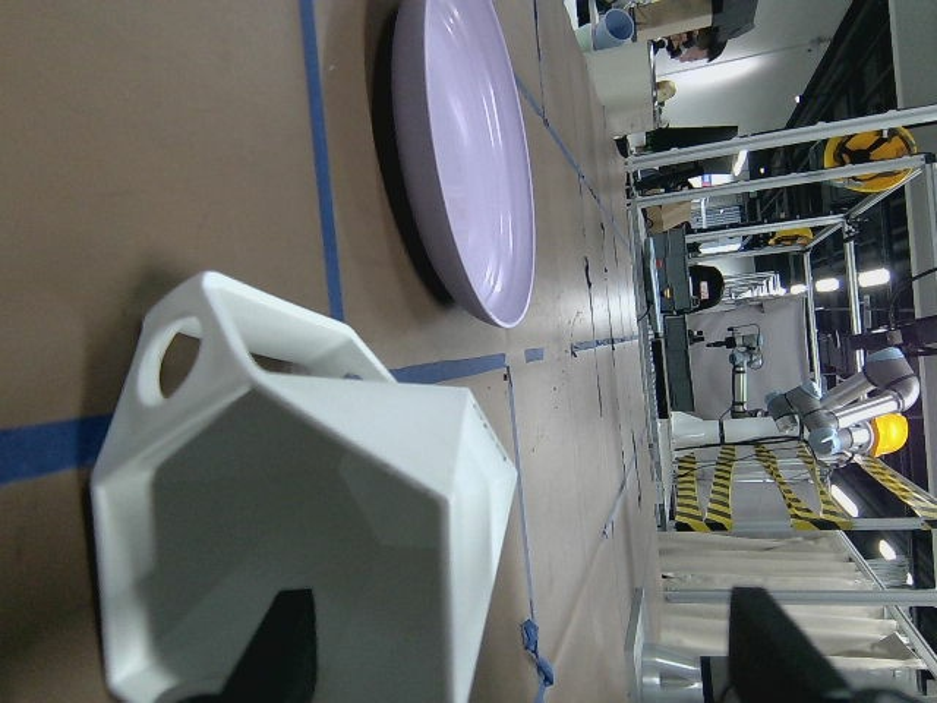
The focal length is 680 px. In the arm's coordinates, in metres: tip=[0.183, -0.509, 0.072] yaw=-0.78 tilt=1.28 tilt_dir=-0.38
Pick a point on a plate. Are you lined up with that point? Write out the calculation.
Plate: at (457, 106)
Going straight down, the gripper lands at: (244, 594)
Offset right in the picture ≈ 0.156 m
Offset up in the picture ≈ 0.261 m
Picture right, in the arm's axes = (cos(yaw), sin(yaw)) = (cos(-0.78), sin(-0.78)) = (0.711, -0.703)
Picture up, in the arm's axes = (-sin(yaw), cos(yaw)) = (0.703, 0.711)
Move = offset right · picture right + offset up · picture up = 0.156 · (0.711, -0.703) + 0.261 · (0.703, 0.711) = (0.294, 0.076) m
Target = tip + move = (0.183, -0.509) + (0.294, 0.076) = (0.477, -0.433) m
Length of the move = √(0.294² + 0.076²) = 0.304 m
Lined up (within 0.02 m)? 0.304 ≥ 0.02, so no
